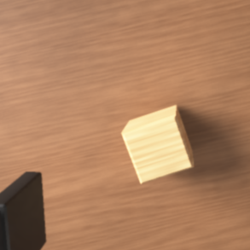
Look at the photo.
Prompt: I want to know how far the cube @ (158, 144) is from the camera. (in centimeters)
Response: 17

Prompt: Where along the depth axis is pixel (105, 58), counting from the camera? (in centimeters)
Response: 19

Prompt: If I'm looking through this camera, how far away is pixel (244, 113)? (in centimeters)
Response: 19

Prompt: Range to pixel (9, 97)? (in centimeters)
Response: 21

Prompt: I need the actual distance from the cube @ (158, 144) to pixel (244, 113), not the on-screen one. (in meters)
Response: 0.06

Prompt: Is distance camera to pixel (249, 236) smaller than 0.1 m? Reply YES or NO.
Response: NO.

